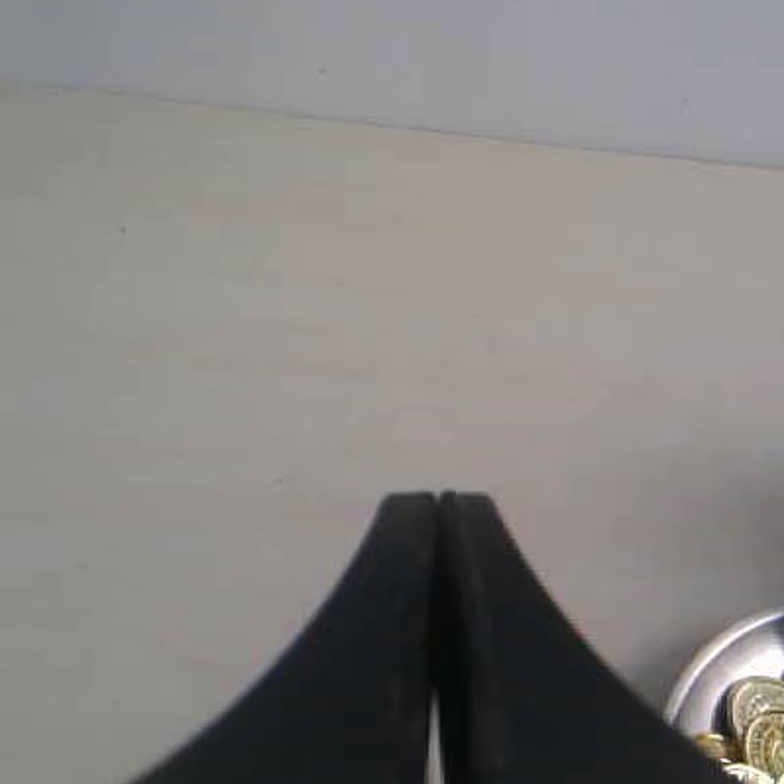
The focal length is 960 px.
[INFO] the plate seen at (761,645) lateral side relative to the gripper: right
[INFO] forward fingertip travel left to the plate: 0.16 m
